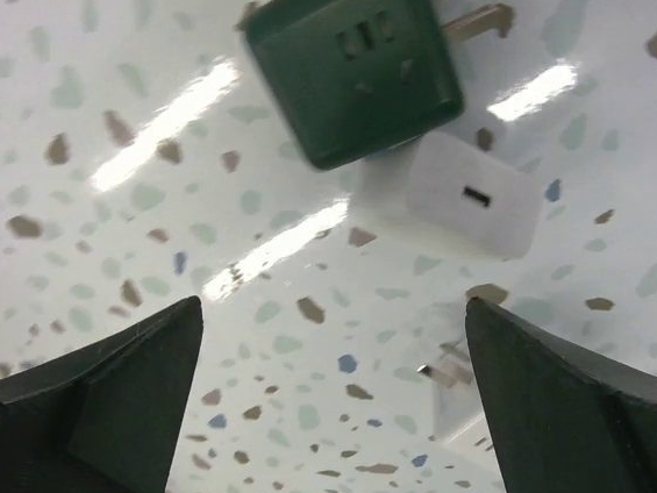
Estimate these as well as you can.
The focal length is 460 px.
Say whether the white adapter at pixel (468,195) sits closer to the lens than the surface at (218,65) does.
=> Yes
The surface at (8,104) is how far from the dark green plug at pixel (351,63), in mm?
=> 191 millimetres
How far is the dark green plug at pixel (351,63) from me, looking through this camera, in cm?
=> 13.9 centimetres
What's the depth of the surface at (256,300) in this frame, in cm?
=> 27.1 centimetres
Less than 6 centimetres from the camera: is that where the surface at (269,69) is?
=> No
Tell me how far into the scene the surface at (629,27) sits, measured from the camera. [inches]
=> 6.7 inches
